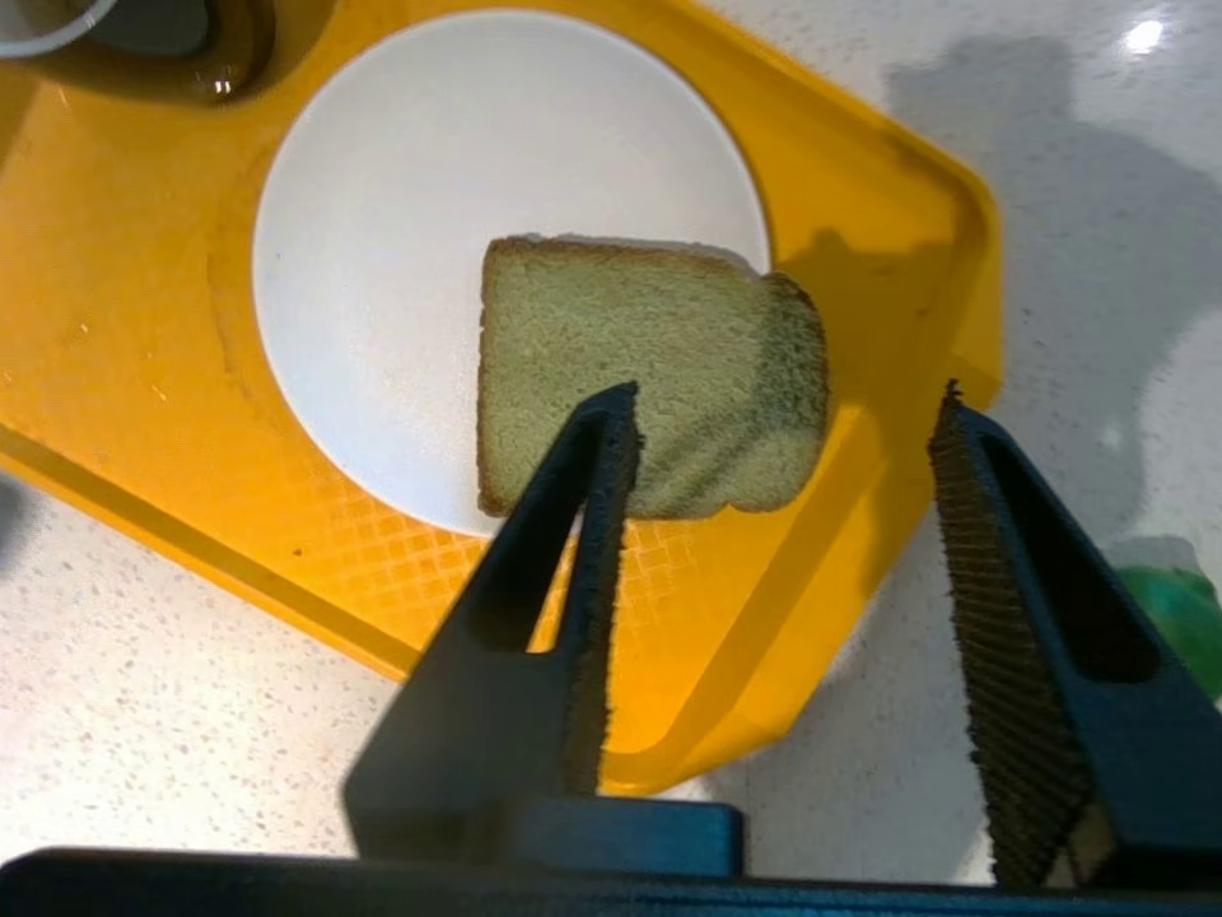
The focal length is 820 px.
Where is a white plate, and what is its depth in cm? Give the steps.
Position in the image: (503, 125)
Opposite edges: (296, 417), (663, 63)
Apparent size = √((663 - 296)² + (417 - 63)²) = 510 px
Actual size ≈ 19.7 cm
Depth = focal length × actual size / apparent size = 820 × 19.7 / 510 = 31.7 cm
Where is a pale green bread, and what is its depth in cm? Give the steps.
Position in the image: (610, 313)
Opposite edges: (479, 374), (826, 384)
Apparent size = √((826 - 479)² + (384 - 374)²) = 347 px
Actual size ≈ 13.1 cm
Depth = focal length × actual size / apparent size = 820 × 13.1 / 347 = 31.0 cm
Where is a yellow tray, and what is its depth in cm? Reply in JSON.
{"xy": [78, 364], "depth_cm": 33.7}
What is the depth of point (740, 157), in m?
0.307
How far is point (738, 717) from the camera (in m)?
0.332
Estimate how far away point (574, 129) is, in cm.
31.3
